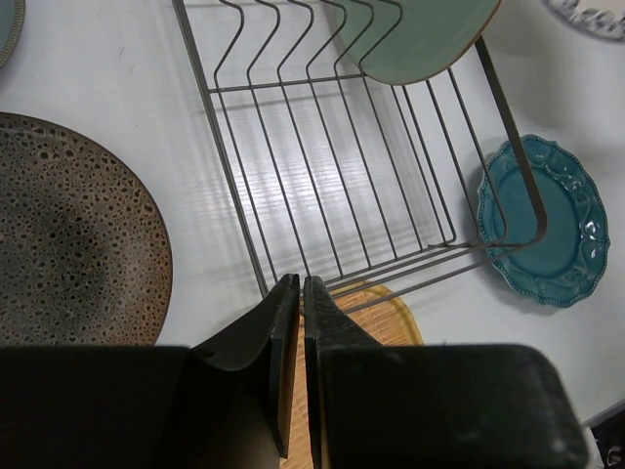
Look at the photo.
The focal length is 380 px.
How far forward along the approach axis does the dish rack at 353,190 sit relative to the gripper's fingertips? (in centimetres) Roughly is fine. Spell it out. Twenty centimetres.
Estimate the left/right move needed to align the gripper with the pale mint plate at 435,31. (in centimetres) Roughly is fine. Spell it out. Right: eleven centimetres.
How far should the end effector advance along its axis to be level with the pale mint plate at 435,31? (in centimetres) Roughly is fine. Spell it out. Twenty-five centimetres.
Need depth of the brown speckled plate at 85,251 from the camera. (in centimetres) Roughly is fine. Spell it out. Thirty centimetres.
